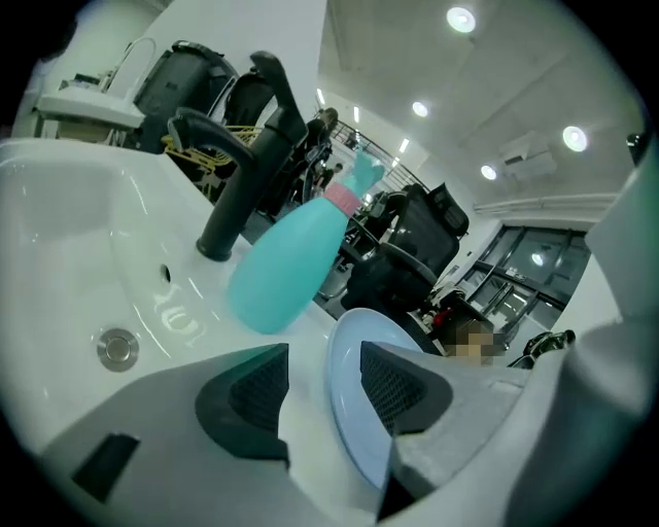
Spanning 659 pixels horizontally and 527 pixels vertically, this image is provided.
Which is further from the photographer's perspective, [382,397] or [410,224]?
[410,224]

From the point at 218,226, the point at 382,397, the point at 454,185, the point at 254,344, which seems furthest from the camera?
the point at 454,185

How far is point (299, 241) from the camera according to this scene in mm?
120

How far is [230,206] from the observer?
0.463ft

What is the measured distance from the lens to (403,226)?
681mm

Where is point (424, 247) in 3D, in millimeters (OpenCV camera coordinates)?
(510, -98, 736)

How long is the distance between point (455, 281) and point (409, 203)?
5037 mm

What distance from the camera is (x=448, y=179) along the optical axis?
4.320m

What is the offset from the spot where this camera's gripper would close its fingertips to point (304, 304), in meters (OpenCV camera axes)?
(-0.029, -0.019, 0.029)

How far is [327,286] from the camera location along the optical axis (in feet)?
5.034

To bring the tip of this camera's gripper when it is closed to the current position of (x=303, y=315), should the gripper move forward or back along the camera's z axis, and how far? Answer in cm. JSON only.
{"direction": "forward", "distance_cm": 8.6}

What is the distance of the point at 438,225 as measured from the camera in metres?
0.741

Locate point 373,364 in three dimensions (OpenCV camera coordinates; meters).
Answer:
(0.026, 0.056, 0.078)

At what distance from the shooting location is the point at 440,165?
4243 millimetres

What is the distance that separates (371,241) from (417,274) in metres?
0.773

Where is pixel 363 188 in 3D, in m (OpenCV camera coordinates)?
(0.031, -0.065, 0.121)

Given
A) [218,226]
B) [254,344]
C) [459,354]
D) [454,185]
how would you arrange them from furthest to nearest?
[454,185] → [459,354] → [218,226] → [254,344]

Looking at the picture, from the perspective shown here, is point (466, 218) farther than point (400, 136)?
No

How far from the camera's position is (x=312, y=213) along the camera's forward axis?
0.121 m

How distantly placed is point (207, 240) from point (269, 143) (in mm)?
124

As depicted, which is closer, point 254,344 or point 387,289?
point 254,344

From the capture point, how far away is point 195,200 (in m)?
0.209

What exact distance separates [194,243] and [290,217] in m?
0.138

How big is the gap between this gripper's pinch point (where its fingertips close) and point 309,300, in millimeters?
45

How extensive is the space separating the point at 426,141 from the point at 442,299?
209.22 inches

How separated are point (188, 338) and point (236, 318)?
0.155 feet

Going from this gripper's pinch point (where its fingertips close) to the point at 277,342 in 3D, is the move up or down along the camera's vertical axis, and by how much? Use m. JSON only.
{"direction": "down", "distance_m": 0.024}
